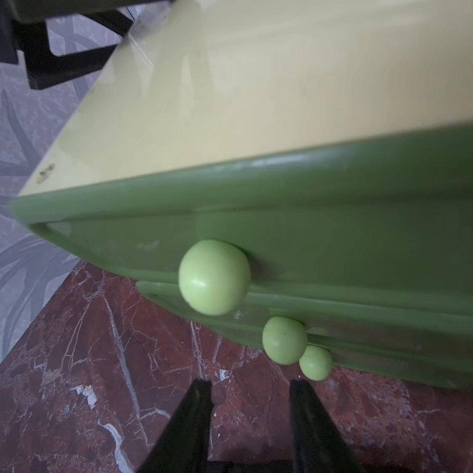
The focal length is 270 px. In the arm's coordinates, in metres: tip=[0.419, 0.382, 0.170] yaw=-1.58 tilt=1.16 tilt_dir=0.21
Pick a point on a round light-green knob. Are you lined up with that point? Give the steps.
Round light-green knob: at (213, 271)
Spot straight below the gripper: (336, 425)
Gap right in the picture ~ 0.007 m (measured parallel to the ground, though from here the point appears left of the landing spot)
Gap up in the picture ~ 0.023 m
Picture right, in the arm's axes = (cos(yaw), sin(yaw)) = (cos(-1.58), sin(-1.58)) = (-0.009, -1.000)
Picture up, in the arm's axes = (-sin(yaw), cos(yaw)) = (1.000, -0.009)
Move = gap right * picture right + gap up * picture up = 0.007 * (-0.009, -1.000) + 0.023 * (1.000, -0.009) = (0.023, -0.007) m
New position = tip + move = (0.419, 0.382) + (0.023, -0.007) = (0.442, 0.375) m
Distance to move = sqrt(0.023**2 + (-0.007)**2) = 0.024 m
Lined up (within 0.02 m)? 0.024 >= 0.02, so no
